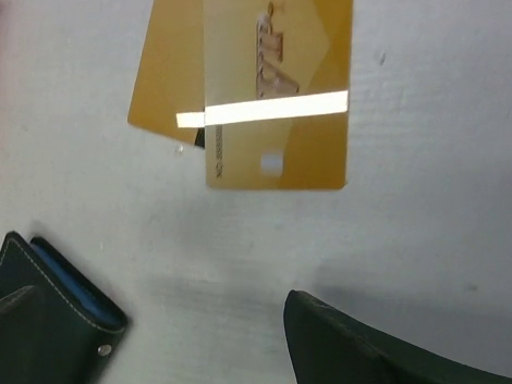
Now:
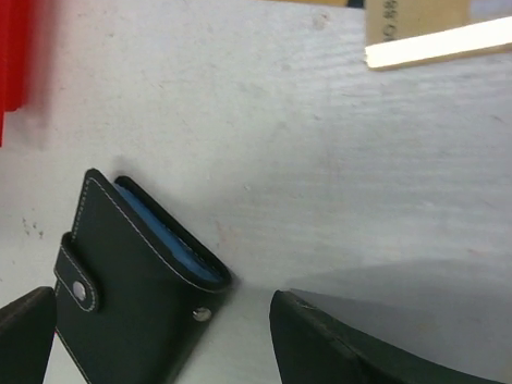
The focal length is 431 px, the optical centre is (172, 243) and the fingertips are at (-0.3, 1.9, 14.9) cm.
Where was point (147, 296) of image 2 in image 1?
[57, 339]
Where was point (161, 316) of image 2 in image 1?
[70, 355]
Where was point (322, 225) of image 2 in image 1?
[187, 285]
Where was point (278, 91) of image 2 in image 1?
[151, 193]
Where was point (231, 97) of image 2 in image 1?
[119, 191]
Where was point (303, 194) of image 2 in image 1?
[171, 264]
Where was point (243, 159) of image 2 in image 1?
[128, 236]
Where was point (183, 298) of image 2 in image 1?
[89, 337]
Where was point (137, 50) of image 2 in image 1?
[48, 145]
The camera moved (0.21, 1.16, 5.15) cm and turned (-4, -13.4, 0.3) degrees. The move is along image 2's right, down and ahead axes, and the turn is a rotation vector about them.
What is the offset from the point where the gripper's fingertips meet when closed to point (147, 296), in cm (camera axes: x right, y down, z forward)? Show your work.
Same point in image 1: (57, 339)
Lens distortion: too large to triangulate
Depth by eye ~ 16.8 cm
Right of the camera = (x - centre x) * depth / focal length = (147 - 172) * 16.8 / 431 = -1.0 cm
Down from the camera = (y - centre y) * depth / focal length = (296 - 243) * 16.8 / 431 = 2.1 cm
From the fingertips = (right, down, depth) - fingertips = (-1.0, 2.1, 16.8) - (-0.3, 1.9, 14.9) = (-0.7, 0.2, 1.9) cm
Between the fingers? maybe
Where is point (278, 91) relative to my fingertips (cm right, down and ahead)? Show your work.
Same point in image 1: (151, 193)
Lens distortion: small
With the camera's turn undone = (151, 193) rotated by (4, 13.4, -0.3) degrees = (253, 161)
Disparity in y = 161 - 91 = 70 px
Pixels from centre = 161 - 243 = -82 px
Depth = (focal length * move down - pixels from centre * move ahead) / disparity = (431 * 1.16 - (-82) * 5.15) / 70 = (499.96 - (-422.3)) / 70 = 922.26 / 70 = 13.2 cm
Right of the camera = (x - centre x) * depth / focal length = (278 - 172) * 13.2 / 431 = 3.2 cm
Down from the camera = (y - centre y) * depth / focal length = (91 - 243) * 13.2 / 431 = -4.7 cm
From the fingertips = (right, down, depth) - fingertips = (3.2, -4.7, 13.2) - (-0.3, 1.9, 14.9) = (3.5, -6.6, -1.7) cm
Between the fingers? no
